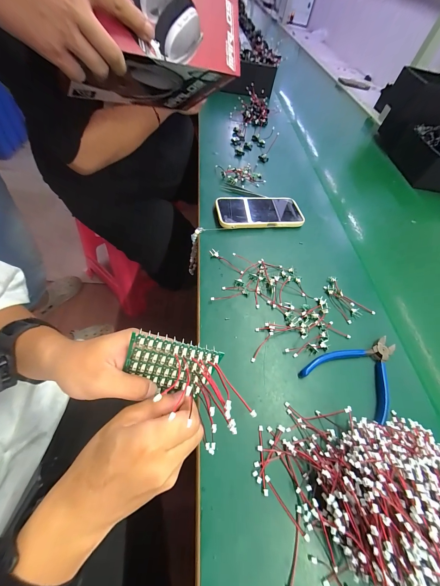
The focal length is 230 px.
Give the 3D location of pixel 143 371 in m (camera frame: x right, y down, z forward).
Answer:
(-0.072, 0.074, 0.217)

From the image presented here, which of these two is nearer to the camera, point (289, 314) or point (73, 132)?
point (289, 314)

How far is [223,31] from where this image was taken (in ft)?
1.144

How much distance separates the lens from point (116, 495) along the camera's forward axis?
171 mm

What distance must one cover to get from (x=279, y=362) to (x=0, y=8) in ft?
1.511

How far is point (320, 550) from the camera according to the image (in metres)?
0.207

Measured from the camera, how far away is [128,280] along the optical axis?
899 millimetres

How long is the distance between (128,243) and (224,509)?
636 mm

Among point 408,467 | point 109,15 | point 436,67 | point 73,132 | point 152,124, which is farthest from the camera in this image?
point 436,67

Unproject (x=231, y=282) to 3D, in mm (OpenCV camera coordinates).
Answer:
(17, -16, 359)

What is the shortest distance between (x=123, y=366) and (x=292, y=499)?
209 millimetres

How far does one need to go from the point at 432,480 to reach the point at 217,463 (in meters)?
0.192

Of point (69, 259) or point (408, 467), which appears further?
point (69, 259)

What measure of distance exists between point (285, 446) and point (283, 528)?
0.211ft

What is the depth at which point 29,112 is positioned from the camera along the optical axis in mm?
416

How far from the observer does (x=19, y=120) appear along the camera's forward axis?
0.546 meters

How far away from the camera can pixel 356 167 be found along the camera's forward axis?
2.932 ft

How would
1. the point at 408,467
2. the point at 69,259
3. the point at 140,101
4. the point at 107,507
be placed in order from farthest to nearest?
the point at 69,259 → the point at 140,101 → the point at 408,467 → the point at 107,507

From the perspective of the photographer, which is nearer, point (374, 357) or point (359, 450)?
point (359, 450)

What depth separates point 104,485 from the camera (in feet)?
0.552

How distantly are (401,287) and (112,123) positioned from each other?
3.846 feet

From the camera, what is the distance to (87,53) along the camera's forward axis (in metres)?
0.250

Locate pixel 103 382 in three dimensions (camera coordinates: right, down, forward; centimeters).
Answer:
(-9.9, 7.7, 19.6)
